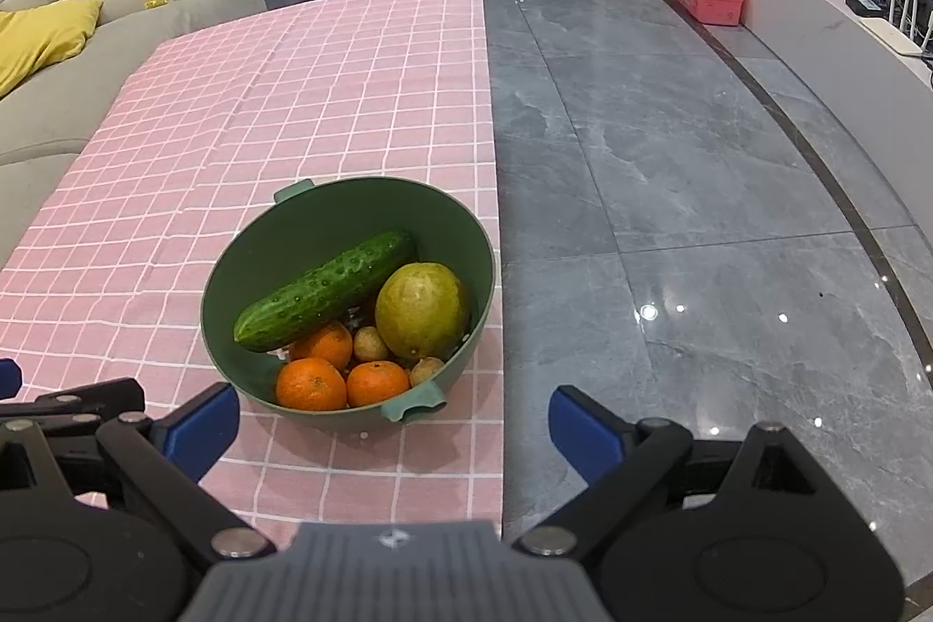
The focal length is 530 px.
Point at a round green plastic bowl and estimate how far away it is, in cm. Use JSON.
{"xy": [311, 225], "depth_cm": 41.0}
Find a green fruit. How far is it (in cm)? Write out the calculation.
Location: (424, 301)
Edge pixels: (422, 263), (422, 357)
Span in the image = 357 − 263 = 94 px
True span ≈ 6.2 cm
Distance = focal length × true span ÷ span in the image = 530 × 6.2 ÷ 94 = 35.0 cm
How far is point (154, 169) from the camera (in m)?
0.632
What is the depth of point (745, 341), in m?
0.751
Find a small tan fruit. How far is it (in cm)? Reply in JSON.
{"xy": [369, 348], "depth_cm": 36.5}
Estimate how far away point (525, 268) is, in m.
0.949
